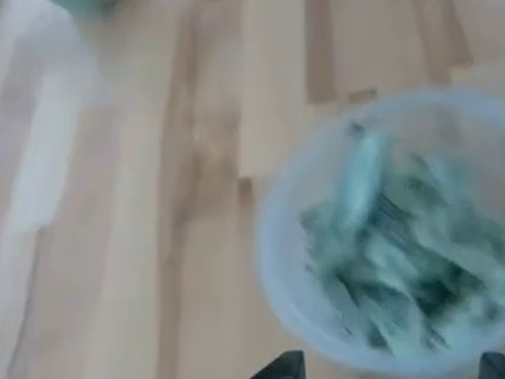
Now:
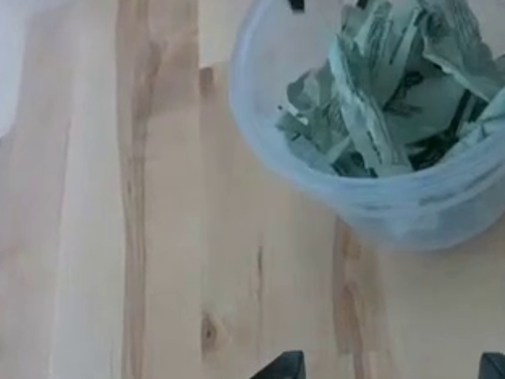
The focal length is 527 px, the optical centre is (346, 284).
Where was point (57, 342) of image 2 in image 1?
out of view
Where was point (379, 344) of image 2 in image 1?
out of view
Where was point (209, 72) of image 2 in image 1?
[248, 183]
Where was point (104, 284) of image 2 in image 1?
out of view
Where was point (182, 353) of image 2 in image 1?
out of view
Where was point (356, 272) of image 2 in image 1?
out of view
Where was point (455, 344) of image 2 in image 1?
out of view
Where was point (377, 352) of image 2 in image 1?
out of view
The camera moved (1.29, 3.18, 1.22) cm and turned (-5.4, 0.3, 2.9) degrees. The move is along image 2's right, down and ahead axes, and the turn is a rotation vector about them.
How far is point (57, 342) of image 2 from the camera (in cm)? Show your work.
Match in image 1: out of view, so can't triangulate
Depth ≈ 26.6 cm
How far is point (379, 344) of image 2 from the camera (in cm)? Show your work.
Match in image 1: out of view, so can't triangulate
Depth ≈ 21.7 cm
